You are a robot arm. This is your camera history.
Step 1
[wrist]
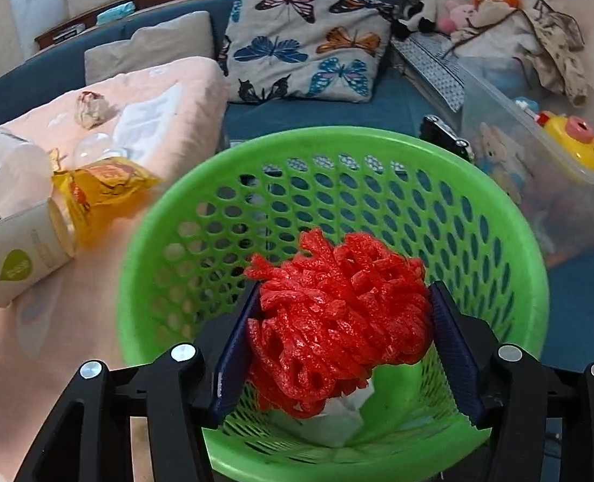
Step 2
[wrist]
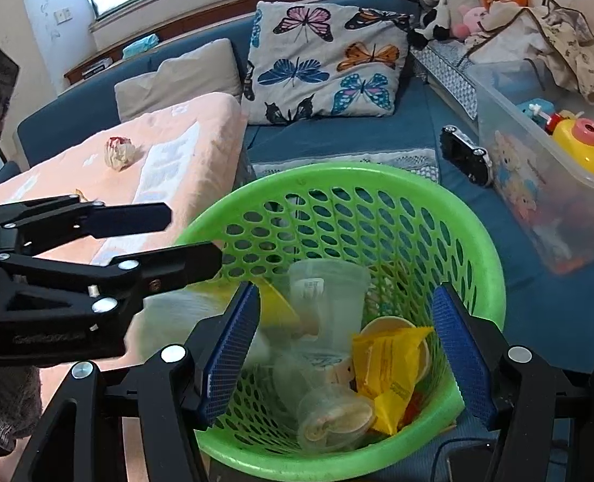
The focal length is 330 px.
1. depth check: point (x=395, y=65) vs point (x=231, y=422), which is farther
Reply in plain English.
It would be point (x=395, y=65).
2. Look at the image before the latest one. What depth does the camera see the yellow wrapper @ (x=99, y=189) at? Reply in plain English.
It's about 9.0 inches away.
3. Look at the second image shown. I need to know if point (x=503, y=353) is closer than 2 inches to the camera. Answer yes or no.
no
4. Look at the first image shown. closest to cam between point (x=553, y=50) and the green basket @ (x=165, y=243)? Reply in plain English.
It looks like the green basket @ (x=165, y=243) is nearer.
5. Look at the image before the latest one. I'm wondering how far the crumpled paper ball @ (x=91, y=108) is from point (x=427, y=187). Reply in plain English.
That's roughly 17.2 inches.
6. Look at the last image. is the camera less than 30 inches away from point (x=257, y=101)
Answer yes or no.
no
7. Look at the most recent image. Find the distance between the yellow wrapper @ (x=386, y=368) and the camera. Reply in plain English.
9.7 inches.
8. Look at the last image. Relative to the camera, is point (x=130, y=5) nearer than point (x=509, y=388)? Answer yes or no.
no
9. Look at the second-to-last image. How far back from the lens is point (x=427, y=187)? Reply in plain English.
I'd estimate 10.3 inches.
